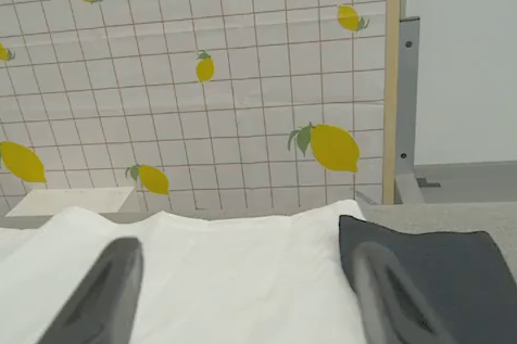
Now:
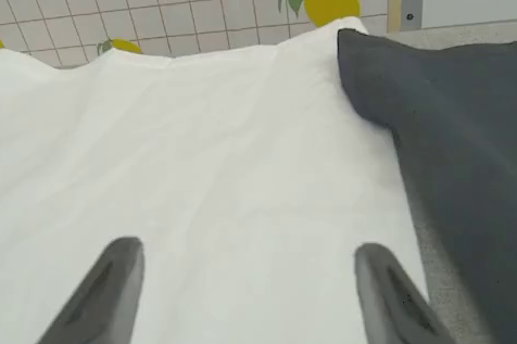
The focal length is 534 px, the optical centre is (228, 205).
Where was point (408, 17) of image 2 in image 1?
[402, 156]
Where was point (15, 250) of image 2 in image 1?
out of view
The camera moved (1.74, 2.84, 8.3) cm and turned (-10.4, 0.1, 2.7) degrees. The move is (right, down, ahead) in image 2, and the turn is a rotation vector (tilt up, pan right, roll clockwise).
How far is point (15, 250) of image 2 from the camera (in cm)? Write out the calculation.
Same point in image 1: out of view, so can't triangulate
Estimated depth ≈ 19.1 cm
